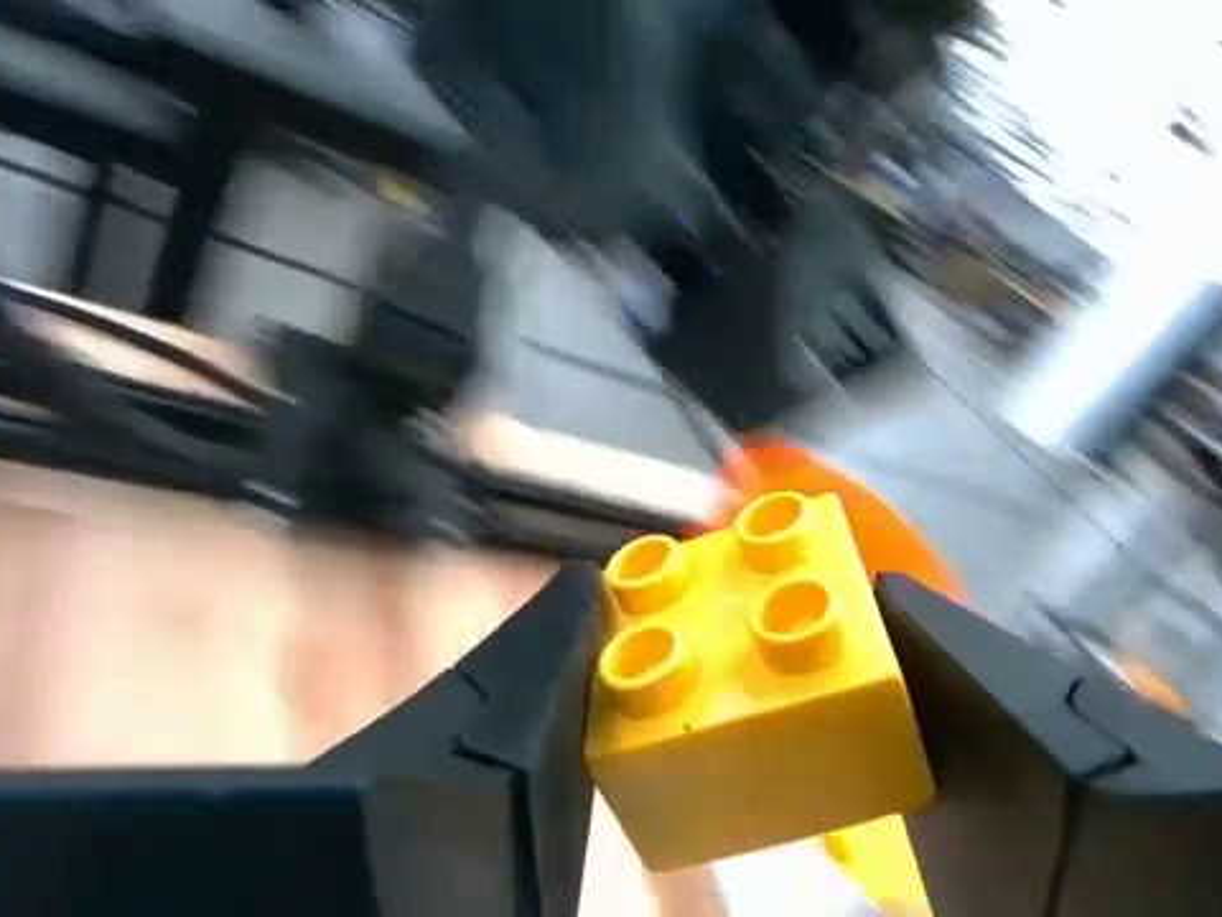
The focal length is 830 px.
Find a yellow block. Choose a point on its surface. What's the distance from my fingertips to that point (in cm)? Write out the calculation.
Where the fingertips would meet: pixel (743, 603), depth ≈ 10.9 cm
Yellow block: pixel (749, 747), depth ≈ 7.8 cm
Ahead = object depth - fingertip depth = 7.8 - 10.9 = -3.1 cm
Right of the fingertips ≈ -0.2 cm
Down from the fingertips ≈ 0.8 cm
Distance = √(ahead² + right² + down²) = √((-3.1)² + (-0.2)² + 0.8²) = 3.2 cm
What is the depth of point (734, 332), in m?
0.188
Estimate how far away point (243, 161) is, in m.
0.757
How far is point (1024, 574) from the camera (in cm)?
385.5
